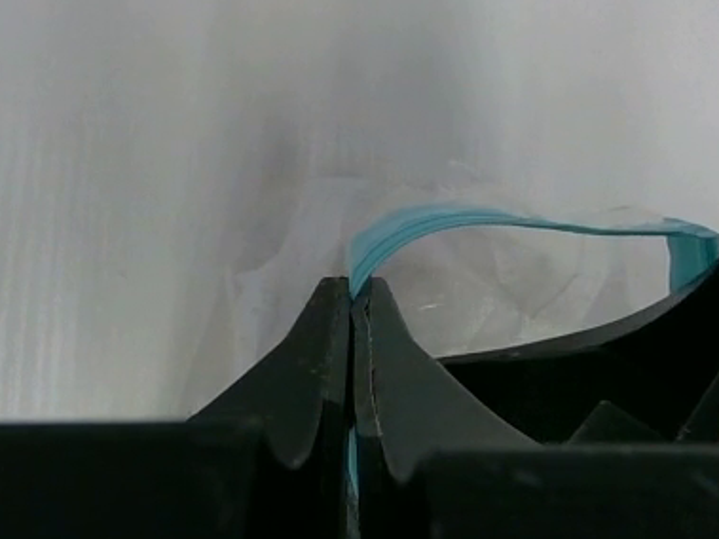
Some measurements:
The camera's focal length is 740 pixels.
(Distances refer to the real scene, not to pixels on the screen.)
the point at [272, 331] to the point at [486, 232] straight line - 3.7 in
the point at [486, 232] z distance from camera - 11.3 in
the point at [640, 57] distance from the point at [238, 414] - 11.0 in
deeper object, the point at [363, 403] vs the point at [640, 57] - the point at [640, 57]
the point at [243, 215] or the point at [238, 414] farther away - the point at [243, 215]
the point at [272, 331] depth estimate - 9.7 in
depth at the point at [188, 407] - 9.4 in
